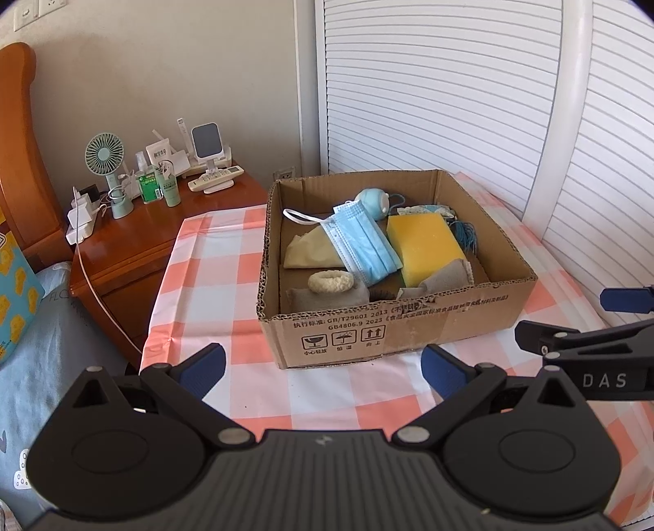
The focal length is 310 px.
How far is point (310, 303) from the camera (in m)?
0.287
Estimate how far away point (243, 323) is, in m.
0.308
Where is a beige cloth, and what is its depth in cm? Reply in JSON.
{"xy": [311, 251], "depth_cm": 33.5}
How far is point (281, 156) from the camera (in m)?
0.988
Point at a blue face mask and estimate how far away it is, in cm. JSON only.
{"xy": [364, 245], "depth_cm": 29.5}
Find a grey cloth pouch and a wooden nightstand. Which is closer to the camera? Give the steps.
Grey cloth pouch: at (327, 296), depth ≈ 28.6 cm
Wooden nightstand: at (135, 245), depth ≈ 51.4 cm
Comparison: 28.6 < 51.4
Closer to the camera: grey cloth pouch
